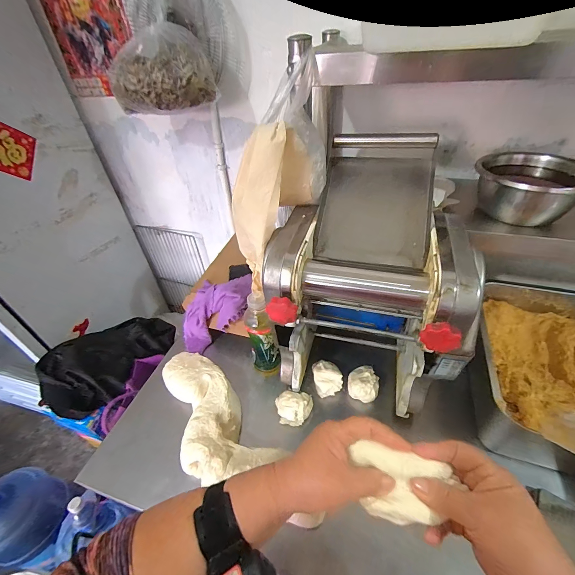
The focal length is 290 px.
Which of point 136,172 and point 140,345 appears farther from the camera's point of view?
point 136,172

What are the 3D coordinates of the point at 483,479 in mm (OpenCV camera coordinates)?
(168, 165, 251)

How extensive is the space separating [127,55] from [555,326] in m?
1.120

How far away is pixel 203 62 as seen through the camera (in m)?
0.664

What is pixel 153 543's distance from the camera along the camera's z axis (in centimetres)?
26.2

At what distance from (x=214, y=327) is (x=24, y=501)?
82.3 centimetres

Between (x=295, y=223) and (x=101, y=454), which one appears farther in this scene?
(x=101, y=454)

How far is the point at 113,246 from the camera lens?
3.866 ft

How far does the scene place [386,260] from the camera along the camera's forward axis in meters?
0.491

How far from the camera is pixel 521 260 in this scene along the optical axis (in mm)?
847

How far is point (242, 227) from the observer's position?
48.3 cm

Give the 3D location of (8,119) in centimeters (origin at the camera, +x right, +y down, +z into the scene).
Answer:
(-78.0, -46.9, 81.9)

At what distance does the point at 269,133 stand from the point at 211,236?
789 millimetres

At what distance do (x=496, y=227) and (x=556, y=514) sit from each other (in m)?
0.505

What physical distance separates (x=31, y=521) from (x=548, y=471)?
1.330 m

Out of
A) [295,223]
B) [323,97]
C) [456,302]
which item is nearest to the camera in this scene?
[456,302]

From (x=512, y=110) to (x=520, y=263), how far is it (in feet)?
1.372

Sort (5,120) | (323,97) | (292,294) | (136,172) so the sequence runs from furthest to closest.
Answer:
(136,172), (5,120), (323,97), (292,294)

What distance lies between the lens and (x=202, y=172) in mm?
997

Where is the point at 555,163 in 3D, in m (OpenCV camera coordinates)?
(0.515, -0.239, 0.564)

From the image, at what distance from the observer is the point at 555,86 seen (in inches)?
24.40

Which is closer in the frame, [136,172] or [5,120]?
[5,120]

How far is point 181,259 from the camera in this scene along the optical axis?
1284 mm
